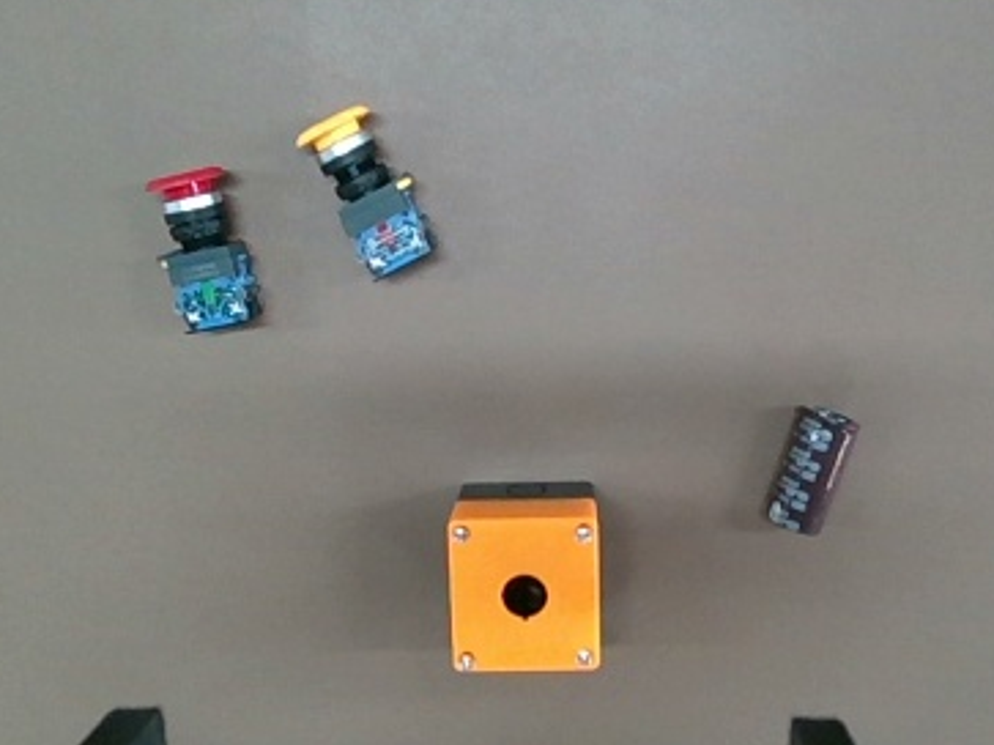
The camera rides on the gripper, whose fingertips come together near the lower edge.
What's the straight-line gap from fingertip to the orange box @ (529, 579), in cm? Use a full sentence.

From the fingertips, the distance to the orange box @ (529, 579) comes to 36.0 centimeters.

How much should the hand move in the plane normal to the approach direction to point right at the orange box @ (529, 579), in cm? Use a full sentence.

The alignment correction needed for the orange box @ (529, 579) in the gripper frame is 0.1 centimeters right and 9.0 centimeters down.

